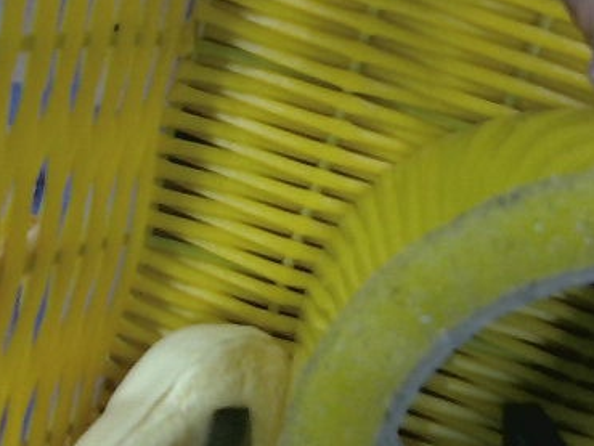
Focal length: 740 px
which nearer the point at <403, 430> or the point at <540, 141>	the point at <540, 141>
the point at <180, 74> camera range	0.154 metres
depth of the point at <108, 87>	0.138 metres
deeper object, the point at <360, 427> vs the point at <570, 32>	the point at <570, 32>
